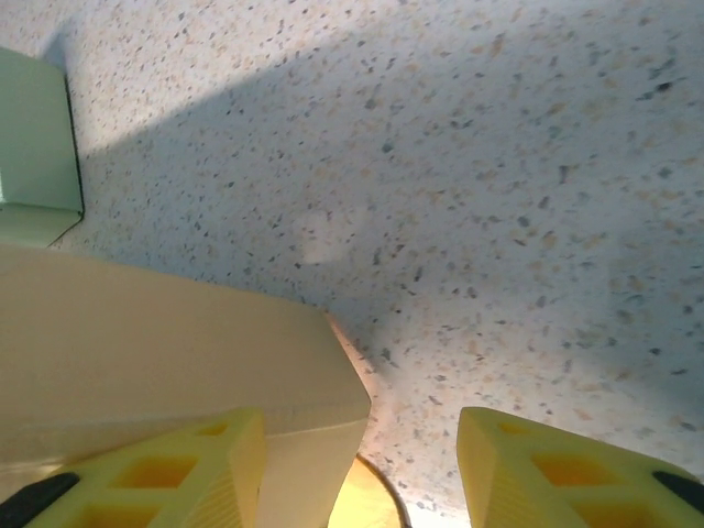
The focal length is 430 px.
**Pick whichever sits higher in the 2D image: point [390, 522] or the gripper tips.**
the gripper tips

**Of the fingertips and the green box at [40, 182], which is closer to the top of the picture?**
the green box at [40, 182]

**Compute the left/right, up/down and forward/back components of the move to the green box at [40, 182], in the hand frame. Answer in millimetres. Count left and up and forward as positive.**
(183, 8, 173)

